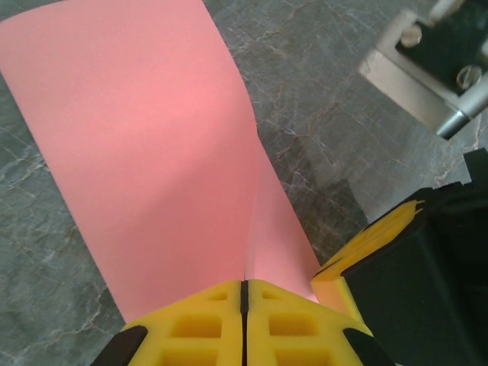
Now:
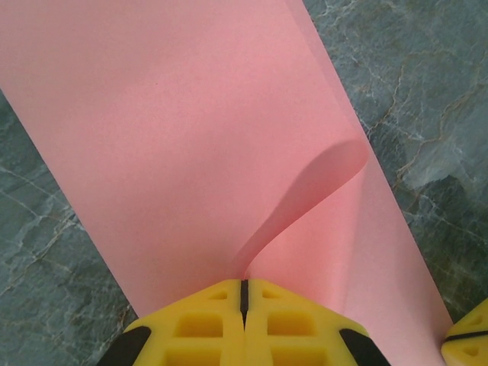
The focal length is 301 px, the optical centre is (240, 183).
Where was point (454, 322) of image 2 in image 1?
[320, 264]
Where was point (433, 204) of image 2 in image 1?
[304, 179]
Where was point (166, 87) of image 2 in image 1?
[115, 85]
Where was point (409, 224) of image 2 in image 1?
[285, 191]
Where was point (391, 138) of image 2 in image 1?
[272, 131]
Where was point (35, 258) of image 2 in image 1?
[12, 186]
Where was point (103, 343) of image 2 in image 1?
[53, 251]
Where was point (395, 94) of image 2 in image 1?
[275, 103]
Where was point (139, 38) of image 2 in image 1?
[99, 54]
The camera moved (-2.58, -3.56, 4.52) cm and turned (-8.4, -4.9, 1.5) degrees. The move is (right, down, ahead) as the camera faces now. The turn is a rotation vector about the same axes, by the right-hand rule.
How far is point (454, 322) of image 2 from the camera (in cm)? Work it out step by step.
Same point in image 1: (320, 264)
Lens distortion: small
Corrected for the turn = (320, 264) rotated by (8.4, 4.9, -1.5) degrees = (347, 217)
Disparity in x = 347 - 454 = -107 px
Pixels from centre = 347 - 240 = 107 px
Depth = (focal length * move right - pixels from centre * move ahead) / disparity = (301 * (-2.58) - 107 * 4.52) / (-107) = (-776.58 - 483.64) / (-107) = -1260.22 / (-107) = 11.8 cm
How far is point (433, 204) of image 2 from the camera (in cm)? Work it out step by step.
Same point in image 1: (304, 179)
Lens distortion: small
Corrected for the turn = (304, 179) rotated by (8.4, 4.9, -1.5) degrees = (332, 132)
Disparity in x = 332 - 433 = -101 px
Pixels from centre = 332 - 240 = 92 px
Depth = (focal length * move right - pixels from centre * move ahead) / disparity = (301 * (-2.58) - 92 * 4.52) / (-101) = (-776.58 - 415.84) / (-101) = -1192.42 / (-101) = 11.8 cm
